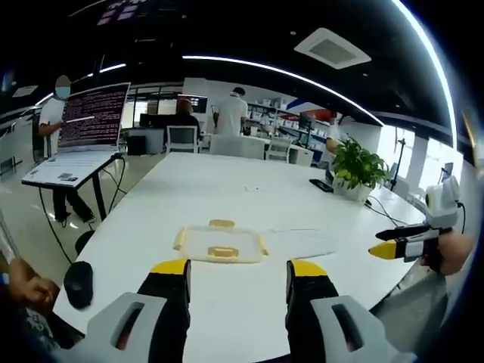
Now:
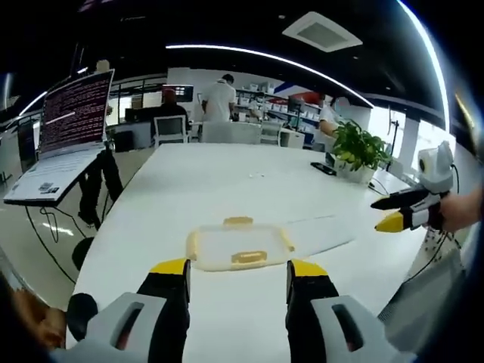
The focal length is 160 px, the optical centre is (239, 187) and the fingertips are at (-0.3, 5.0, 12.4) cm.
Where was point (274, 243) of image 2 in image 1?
[251, 246]
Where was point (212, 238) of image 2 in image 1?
[197, 235]
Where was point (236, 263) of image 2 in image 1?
[211, 256]
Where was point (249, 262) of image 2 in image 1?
[222, 256]
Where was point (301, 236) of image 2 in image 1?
[279, 243]
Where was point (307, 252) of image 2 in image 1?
[281, 257]
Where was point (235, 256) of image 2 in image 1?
[211, 249]
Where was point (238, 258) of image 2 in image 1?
[213, 251]
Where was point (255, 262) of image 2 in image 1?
[227, 257]
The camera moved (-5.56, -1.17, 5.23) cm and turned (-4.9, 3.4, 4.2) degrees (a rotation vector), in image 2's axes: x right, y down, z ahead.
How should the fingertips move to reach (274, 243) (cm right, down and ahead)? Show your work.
Match in image 1: (251, 246)
Lens distortion: small
With the camera's turn undone = (251, 246) rotated by (4.9, -3.4, -4.2) degrees = (245, 230)
Parallax in x = 245 - 274 = -29 px
Pixels from centre = 245 - 239 = 6 px
Depth = (focal length * move right - pixels from centre * move ahead) / parallax = (160 * (-5.56) - 6 * 5.23) / (-29) = (-889.6 - 31.38) / (-29) = -920.98 / (-29) = 31.8 cm
Right of the camera: about 7.3 cm
Down from the camera: about 11.9 cm
From the fingertips = (right, down, depth) - fingertips = (7.3, 11.9, 31.8) - (-0.3, 5.0, 12.4) = (7.6, 6.9, 19.4) cm
Between the fingers? no
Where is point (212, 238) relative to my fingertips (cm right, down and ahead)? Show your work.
Match in image 1: (197, 235)
Lens distortion: small
With the camera's turn undone = (197, 235) rotated by (4.9, -3.4, -4.2) degrees = (191, 224)
Parallax in x = 191 - 212 = -21 px
Pixels from centre = 191 - 239 = -48 px
Depth = (focal length * move right - pixels from centre * move ahead) / parallax = (160 * (-5.56) - (-48) * 5.23) / (-21) = (-889.6 - (-251.04)) / (-21) = -638.56 / (-21) = 30.4 cm
Right of the camera: about -5.3 cm
Down from the camera: about 10.1 cm
From the fingertips = (right, down, depth) - fingertips = (-5.3, 10.1, 30.4) - (-0.3, 5.0, 12.4) = (-5.0, 5.1, 18.0) cm
Between the fingers? no
